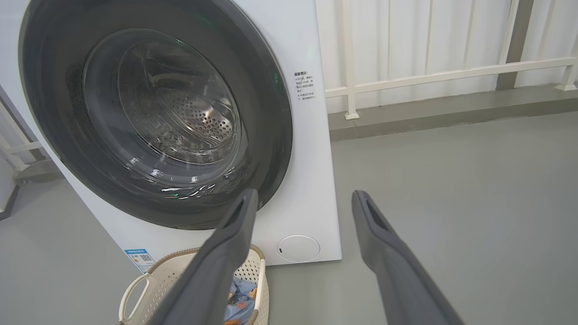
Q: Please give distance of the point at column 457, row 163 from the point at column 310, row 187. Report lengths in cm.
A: 67.2cm
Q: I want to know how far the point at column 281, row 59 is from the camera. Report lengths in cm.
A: 37.2cm
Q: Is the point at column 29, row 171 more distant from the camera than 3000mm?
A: no
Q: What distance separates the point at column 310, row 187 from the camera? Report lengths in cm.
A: 48.6cm
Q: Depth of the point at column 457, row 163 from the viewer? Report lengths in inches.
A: 33.1in
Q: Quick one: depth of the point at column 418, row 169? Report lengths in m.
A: 0.861m
